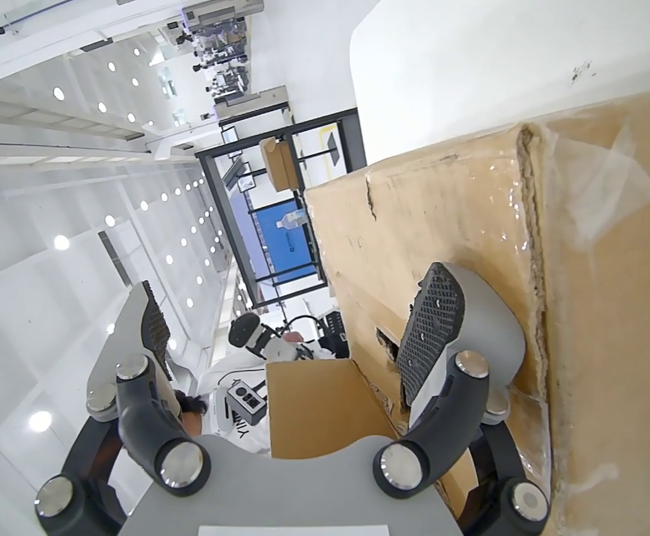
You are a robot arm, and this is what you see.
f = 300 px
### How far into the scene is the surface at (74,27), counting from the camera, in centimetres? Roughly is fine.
The depth is 316 cm.

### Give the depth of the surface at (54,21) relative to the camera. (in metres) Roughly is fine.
It's roughly 3.00 m from the lens.

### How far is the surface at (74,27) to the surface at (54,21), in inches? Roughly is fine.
Best guess: 9 in.

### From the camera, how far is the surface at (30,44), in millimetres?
About 3050 mm from the camera.

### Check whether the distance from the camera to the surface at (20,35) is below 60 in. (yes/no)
no

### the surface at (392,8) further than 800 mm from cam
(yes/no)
no

